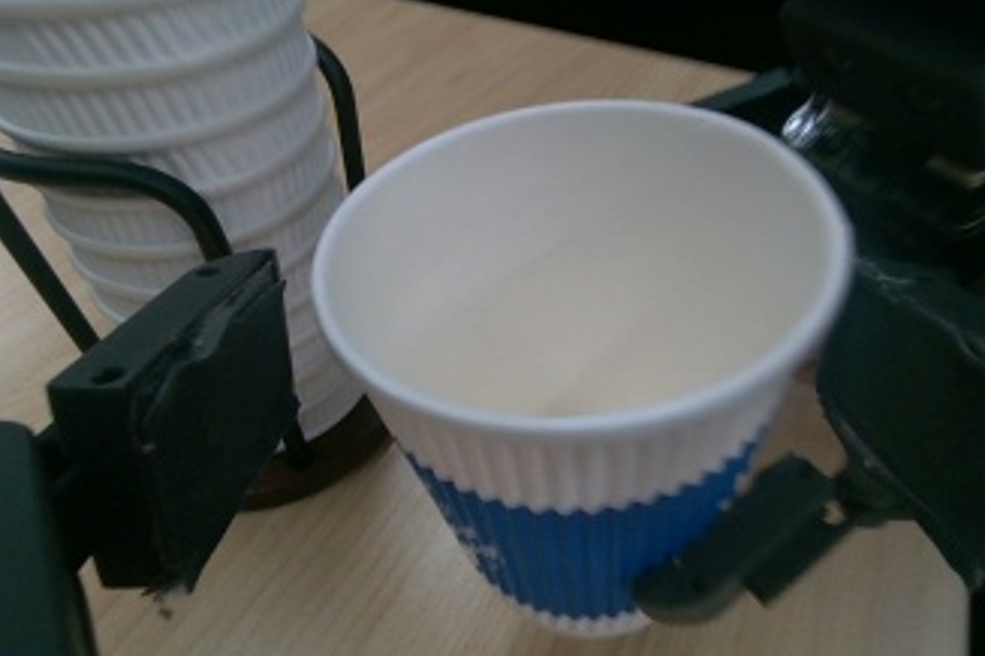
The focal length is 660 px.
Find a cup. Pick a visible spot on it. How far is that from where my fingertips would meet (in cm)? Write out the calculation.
Where the fingertips would meet: at (570, 338), depth ≈ 11.4 cm
Cup: at (582, 263), depth ≈ 13.4 cm
Forward = object depth − fingertip depth = 13.4 − 11.4 = 2.0 cm
Right of the fingertips ≈ 0.4 cm
Down from the fingertips ≈ -1.4 cm
Straight-line distance = √(forward² + right² + down²) = √(2.0² + 0.4² + (-1.4)²) = 2.5 cm
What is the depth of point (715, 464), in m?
0.095
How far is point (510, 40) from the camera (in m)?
0.510
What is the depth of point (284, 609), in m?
0.198
